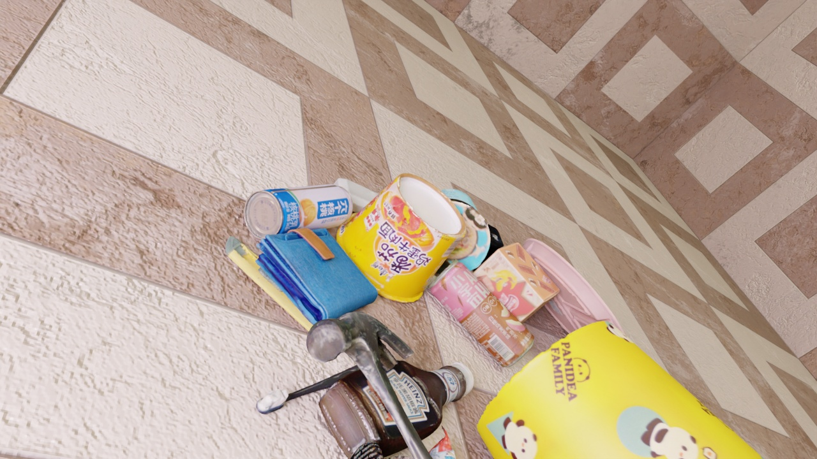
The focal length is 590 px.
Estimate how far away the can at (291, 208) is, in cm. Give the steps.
Edges: (244, 217), (352, 200)
Actual size: about 12.4 cm
Apparent size = sqrt((352 - 244)^2 + (217 - 200)^2) = 109 px
Depth = focal length * actual size / apparent size = 590 * 12.4 / 109 = 67.1 cm
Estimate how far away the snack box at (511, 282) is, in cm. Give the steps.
Edges: (494, 253), (542, 306)
Actual size: about 10.1 cm
Apparent size = sqrt((542 - 494)^2 + (306 - 253)^2) = 72 px
Depth = focal length * actual size / apparent size = 590 * 10.1 / 72 = 82.8 cm
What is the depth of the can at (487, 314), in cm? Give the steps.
Edges: (441, 273), (523, 355)
Actual size: about 15.2 cm
Apparent size = sqrt((523 - 441)^2 + (355 - 273)^2) = 116 px
Depth = focal length * actual size / apparent size = 590 * 15.2 / 116 = 77.3 cm
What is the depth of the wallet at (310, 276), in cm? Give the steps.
Edges: (278, 233), (348, 312)
Actual size: about 11.0 cm
Apparent size = sqrt((348 - 278)^2 + (312 - 233)^2) = 106 px
Depth = focal length * actual size / apparent size = 590 * 11.0 / 106 = 61.2 cm
